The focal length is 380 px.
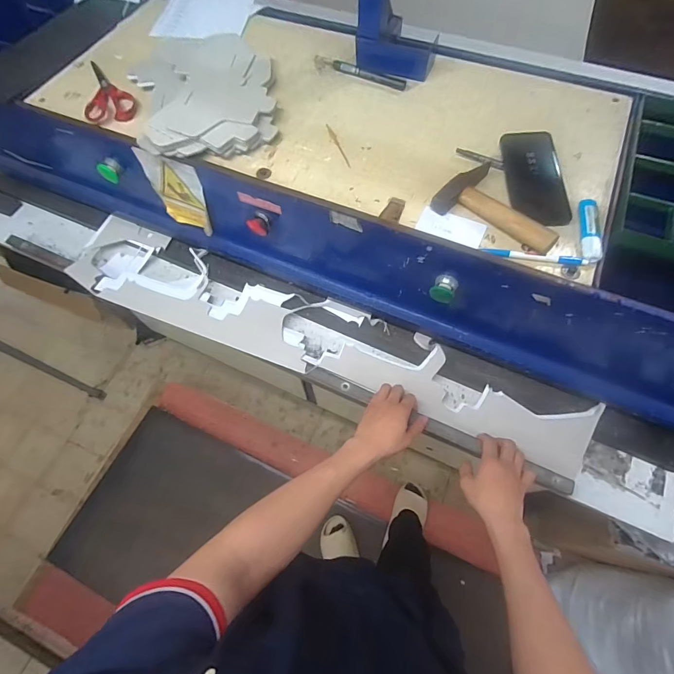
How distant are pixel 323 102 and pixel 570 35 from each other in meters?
1.185

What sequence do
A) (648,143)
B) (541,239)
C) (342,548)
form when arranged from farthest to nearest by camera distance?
(342,548) → (648,143) → (541,239)

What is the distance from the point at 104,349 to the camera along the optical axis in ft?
5.806

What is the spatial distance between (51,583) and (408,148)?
1549 mm

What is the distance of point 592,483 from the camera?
63.5 centimetres

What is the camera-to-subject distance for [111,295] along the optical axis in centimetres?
77.7

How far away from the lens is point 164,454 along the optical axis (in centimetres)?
150.9

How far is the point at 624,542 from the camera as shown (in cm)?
114.6

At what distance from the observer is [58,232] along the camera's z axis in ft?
2.947

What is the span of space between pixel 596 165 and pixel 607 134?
7.3 cm

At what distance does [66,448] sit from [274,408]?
89.6cm

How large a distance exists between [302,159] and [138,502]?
1.431 m

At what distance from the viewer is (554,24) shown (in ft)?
4.243

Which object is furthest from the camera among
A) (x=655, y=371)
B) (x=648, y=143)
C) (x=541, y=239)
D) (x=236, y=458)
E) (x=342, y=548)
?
(x=236, y=458)

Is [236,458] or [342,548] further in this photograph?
[236,458]

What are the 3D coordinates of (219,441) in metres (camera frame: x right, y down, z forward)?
(-0.484, 0.430, 1.559)

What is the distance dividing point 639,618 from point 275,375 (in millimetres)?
1437

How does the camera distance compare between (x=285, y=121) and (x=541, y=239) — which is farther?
(x=285, y=121)

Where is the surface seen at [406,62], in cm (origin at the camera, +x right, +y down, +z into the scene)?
(12.2, -48.0, 66.6)

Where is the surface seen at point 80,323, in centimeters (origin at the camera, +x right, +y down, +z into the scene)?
(-114.2, -6.0, 169.0)

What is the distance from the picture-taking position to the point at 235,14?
79.2 centimetres

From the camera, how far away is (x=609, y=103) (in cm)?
63.0

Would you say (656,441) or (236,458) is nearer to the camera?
(656,441)
